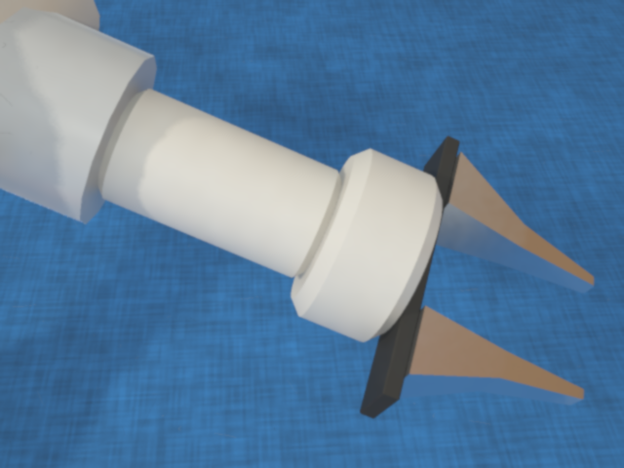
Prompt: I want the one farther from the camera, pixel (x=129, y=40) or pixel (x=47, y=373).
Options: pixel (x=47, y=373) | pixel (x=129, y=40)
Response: pixel (x=129, y=40)

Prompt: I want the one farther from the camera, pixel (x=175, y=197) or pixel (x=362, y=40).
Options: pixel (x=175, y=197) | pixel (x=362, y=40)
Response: pixel (x=362, y=40)

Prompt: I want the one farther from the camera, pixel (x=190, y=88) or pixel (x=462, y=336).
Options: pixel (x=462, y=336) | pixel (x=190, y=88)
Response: pixel (x=190, y=88)

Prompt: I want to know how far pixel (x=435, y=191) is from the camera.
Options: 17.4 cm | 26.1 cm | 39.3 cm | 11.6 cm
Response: 26.1 cm

